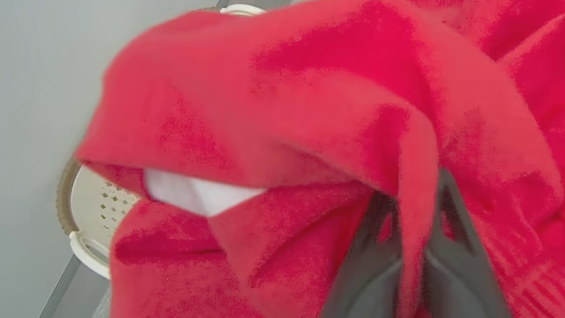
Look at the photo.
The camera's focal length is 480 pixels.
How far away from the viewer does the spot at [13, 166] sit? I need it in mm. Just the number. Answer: 561
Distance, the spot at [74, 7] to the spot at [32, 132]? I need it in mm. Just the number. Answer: 138
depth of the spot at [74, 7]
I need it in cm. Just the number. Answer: 55.1
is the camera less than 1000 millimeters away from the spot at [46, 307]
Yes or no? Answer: Yes.
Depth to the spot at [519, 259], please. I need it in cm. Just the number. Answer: 10.9
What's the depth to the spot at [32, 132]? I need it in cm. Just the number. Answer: 56.4
